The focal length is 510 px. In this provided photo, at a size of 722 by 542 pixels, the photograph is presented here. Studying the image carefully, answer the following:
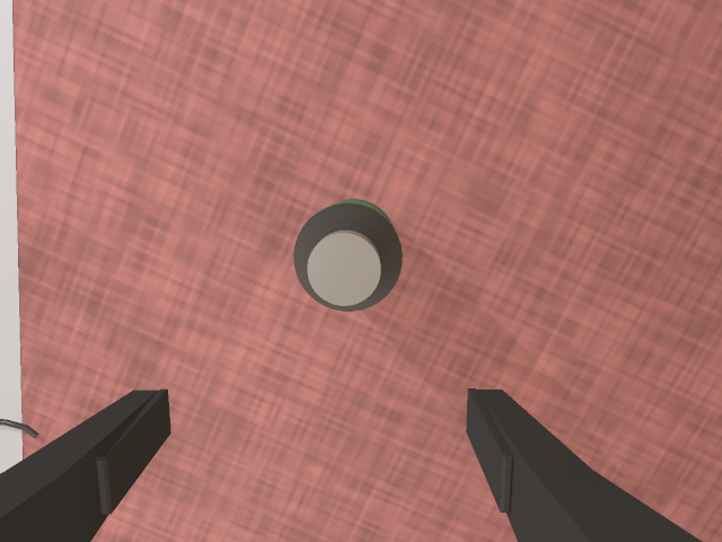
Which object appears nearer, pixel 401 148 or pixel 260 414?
pixel 401 148

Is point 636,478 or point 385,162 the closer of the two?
point 385,162

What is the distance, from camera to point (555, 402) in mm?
322

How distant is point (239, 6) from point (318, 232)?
0.15 metres

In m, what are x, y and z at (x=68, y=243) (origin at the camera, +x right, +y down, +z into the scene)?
(-0.181, -0.017, 0.312)

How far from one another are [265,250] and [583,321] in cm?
20.1

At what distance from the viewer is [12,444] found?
33.6 centimetres

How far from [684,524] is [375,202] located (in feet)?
0.96

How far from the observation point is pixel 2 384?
0.33m

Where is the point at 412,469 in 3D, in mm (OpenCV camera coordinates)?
(34, 130, 332)

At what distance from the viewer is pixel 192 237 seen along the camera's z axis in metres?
0.31

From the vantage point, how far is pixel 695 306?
309mm

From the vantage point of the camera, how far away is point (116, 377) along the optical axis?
12.86 inches

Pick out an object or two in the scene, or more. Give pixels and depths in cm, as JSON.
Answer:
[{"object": "bottle", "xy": [349, 255], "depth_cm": 20.4}]

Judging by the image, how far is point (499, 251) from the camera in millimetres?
307

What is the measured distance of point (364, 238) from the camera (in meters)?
0.21

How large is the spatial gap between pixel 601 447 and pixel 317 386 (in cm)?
18.8
